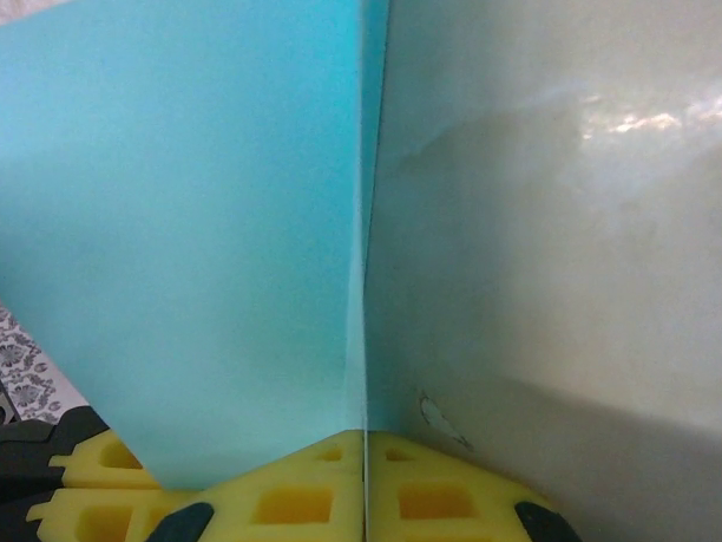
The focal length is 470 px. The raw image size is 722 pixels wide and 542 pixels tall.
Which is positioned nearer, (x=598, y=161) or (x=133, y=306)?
(x=598, y=161)

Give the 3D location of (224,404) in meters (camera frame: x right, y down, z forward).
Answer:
(-0.029, 0.029, 0.099)

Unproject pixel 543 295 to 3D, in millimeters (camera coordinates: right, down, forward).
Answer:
(23, 3, 59)

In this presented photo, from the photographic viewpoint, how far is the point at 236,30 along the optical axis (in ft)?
0.241

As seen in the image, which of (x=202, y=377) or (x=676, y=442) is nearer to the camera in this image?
(x=676, y=442)

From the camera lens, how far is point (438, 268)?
0.072 metres

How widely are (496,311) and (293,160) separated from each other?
0.136 ft

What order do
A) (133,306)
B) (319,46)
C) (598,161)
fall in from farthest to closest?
(133,306)
(319,46)
(598,161)

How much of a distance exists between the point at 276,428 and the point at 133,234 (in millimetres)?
50

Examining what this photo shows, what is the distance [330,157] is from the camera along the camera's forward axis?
7.7 cm

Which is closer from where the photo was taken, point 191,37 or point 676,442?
point 676,442

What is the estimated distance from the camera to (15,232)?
91mm

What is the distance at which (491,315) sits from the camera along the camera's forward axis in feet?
0.219

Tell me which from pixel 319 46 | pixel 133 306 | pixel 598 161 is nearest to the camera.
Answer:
pixel 598 161

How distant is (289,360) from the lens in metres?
0.093

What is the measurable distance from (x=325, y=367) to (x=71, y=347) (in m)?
0.054

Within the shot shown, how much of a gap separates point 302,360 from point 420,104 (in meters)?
0.053

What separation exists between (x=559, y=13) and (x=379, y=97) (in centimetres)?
2.8

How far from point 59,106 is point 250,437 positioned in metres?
0.075

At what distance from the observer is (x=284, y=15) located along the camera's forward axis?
0.071 m

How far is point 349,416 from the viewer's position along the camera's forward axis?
97 millimetres

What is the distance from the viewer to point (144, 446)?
10.5 centimetres

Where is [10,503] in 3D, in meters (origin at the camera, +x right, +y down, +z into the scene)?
(-0.077, 0.051, 0.100)
